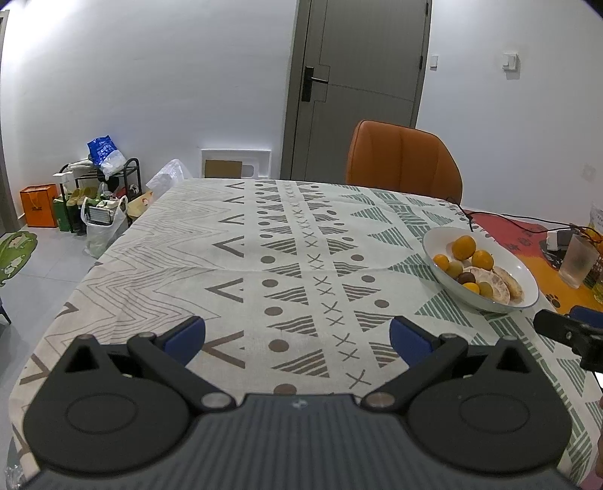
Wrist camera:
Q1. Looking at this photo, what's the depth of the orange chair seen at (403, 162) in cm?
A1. 91.7 cm

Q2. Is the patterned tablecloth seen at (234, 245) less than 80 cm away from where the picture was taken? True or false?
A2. true

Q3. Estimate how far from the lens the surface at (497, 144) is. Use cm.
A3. 97.4 cm

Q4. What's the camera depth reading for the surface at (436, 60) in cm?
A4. 132.4 cm

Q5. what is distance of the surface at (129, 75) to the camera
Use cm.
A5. 132.8 cm

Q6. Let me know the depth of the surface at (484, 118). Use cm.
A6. 103.2 cm

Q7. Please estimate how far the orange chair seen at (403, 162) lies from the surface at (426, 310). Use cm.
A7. 75.6 cm

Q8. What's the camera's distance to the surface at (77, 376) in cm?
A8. 5.4 cm

